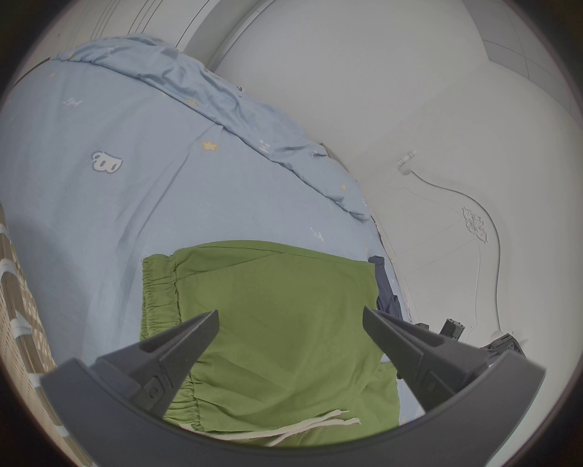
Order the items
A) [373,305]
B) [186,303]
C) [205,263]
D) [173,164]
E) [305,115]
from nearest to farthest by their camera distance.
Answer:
[186,303]
[205,263]
[173,164]
[373,305]
[305,115]

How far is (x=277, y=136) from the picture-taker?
1.404 feet

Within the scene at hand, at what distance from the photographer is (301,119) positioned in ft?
3.917

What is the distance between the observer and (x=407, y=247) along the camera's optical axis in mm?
824

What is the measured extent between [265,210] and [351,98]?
147.8cm

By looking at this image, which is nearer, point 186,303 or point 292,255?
point 186,303

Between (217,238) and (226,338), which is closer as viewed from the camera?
(226,338)

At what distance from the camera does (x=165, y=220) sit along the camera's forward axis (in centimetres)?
15.2

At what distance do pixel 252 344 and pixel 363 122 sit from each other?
5.776 feet

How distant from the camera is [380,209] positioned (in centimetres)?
105.2

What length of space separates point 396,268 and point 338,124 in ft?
4.269

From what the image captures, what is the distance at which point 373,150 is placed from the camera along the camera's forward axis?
136.6 centimetres

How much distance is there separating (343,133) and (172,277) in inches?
65.99

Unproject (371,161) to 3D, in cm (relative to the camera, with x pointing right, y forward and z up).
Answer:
(77.0, 133.3, 69.8)

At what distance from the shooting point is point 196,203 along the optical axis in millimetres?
192

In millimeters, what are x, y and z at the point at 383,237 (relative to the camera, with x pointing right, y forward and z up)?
(627, 978, -20)

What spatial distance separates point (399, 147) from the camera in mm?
1105

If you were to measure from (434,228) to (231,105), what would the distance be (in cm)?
111.1

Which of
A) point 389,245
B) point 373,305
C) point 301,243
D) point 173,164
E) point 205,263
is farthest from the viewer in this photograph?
point 389,245

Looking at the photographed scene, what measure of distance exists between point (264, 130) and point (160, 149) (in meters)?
0.301

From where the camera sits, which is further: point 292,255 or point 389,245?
point 389,245

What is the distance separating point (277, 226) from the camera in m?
0.289

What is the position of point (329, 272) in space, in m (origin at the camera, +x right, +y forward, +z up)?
(0.080, 0.317, -0.079)
